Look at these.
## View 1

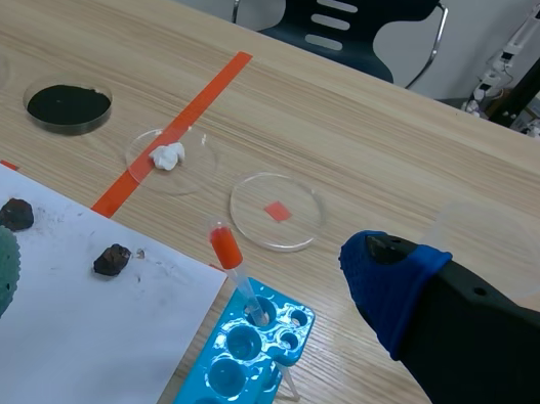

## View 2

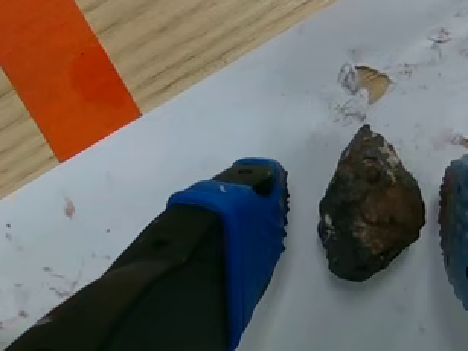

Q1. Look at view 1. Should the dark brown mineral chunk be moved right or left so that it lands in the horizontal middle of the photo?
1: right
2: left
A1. 1

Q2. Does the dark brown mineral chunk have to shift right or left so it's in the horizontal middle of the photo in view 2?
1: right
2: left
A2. 2

